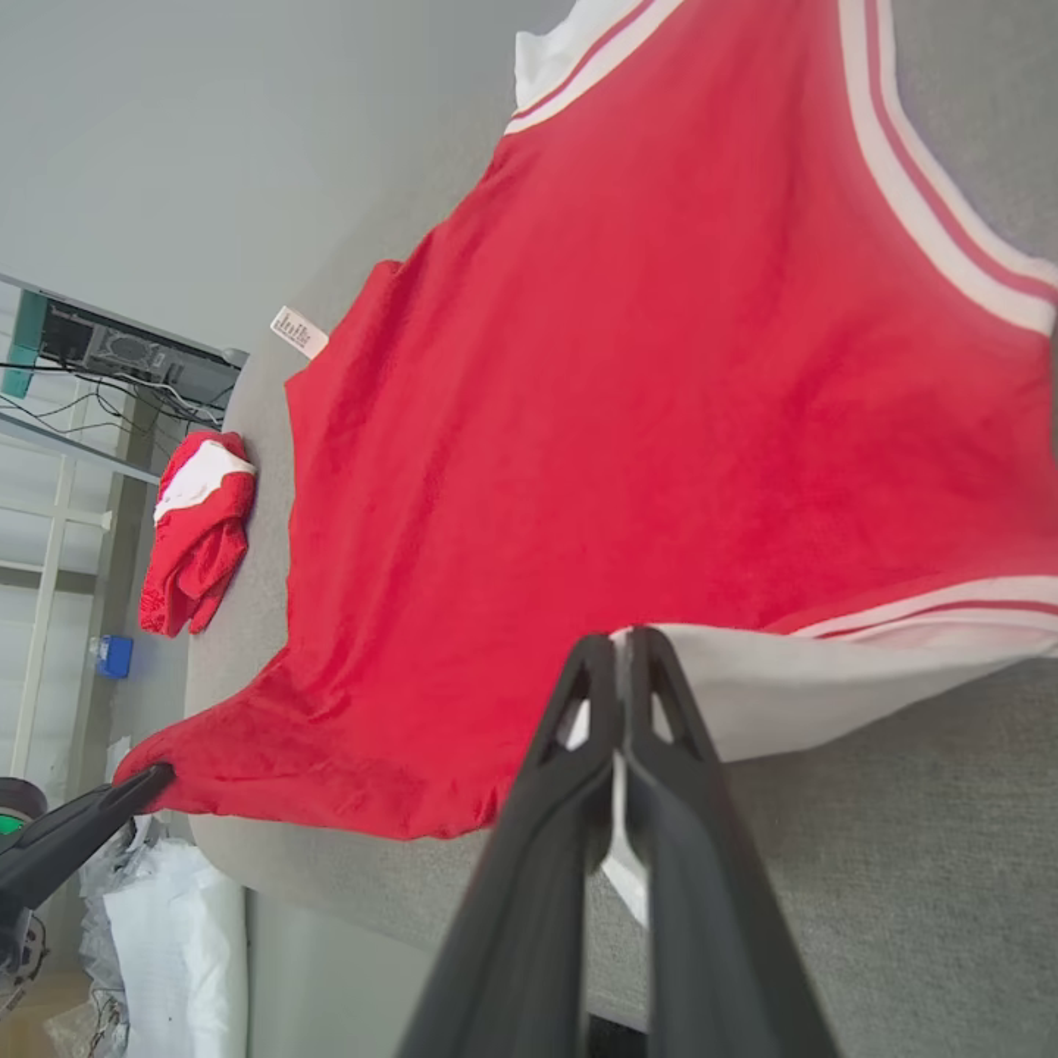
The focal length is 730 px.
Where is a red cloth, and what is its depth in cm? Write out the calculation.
Pixel: (196, 516)
Endpoints: (183, 625), (218, 433)
Size in pixels = sqrt((218 - 183)^2 + (625 - 433)^2) = 195 px
Real size ≈ 15.9 cm
Depth = focal length * real size / size in pixels = 730 * 15.9 / 195 = 59.5 cm
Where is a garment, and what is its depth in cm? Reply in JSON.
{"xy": [673, 406], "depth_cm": 23.4}
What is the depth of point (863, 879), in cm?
17.2
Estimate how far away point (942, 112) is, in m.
0.184
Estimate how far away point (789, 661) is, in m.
0.132
